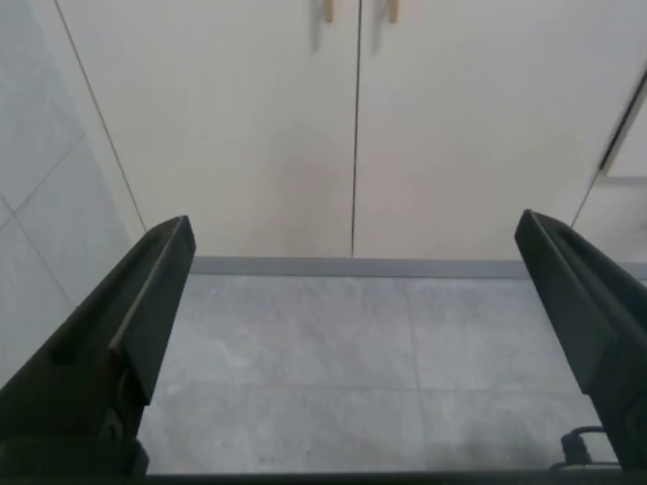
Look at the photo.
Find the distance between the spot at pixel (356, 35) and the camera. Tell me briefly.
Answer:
From where the picture was taken, the spot at pixel (356, 35) is about 24.0in away.
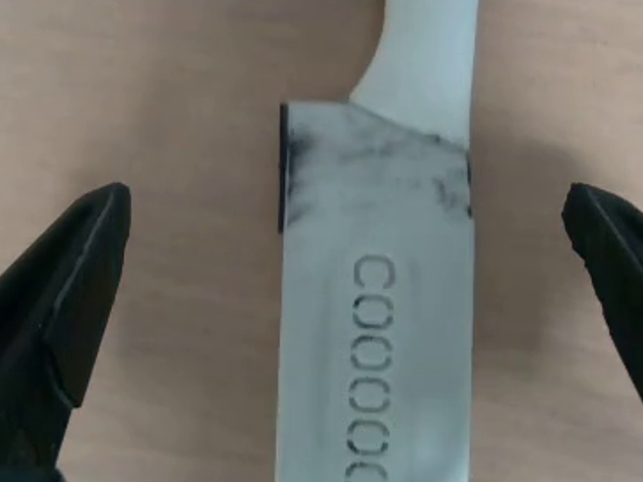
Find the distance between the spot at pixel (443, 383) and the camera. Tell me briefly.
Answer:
From where the picture was taken, the spot at pixel (443, 383) is about 5.4in away.
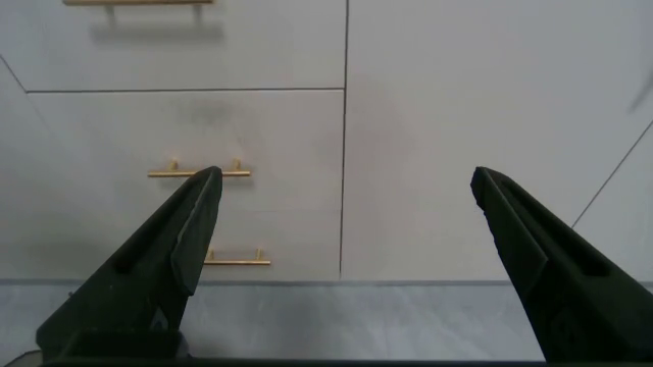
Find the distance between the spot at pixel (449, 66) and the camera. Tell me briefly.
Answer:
From where the picture was taken, the spot at pixel (449, 66) is about 14.5in away.
